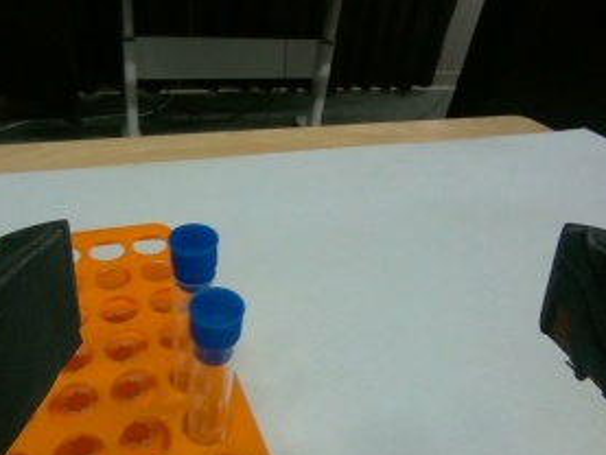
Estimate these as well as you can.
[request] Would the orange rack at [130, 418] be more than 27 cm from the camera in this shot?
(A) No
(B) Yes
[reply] (A) No
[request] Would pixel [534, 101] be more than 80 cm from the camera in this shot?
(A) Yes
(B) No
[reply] (A) Yes
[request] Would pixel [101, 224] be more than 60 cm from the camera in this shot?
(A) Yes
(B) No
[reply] (B) No
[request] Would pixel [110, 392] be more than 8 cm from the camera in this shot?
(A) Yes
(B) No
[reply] (A) Yes
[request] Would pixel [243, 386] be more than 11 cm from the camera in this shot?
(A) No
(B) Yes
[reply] (B) Yes
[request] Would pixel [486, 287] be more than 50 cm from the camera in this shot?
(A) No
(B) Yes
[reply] (A) No
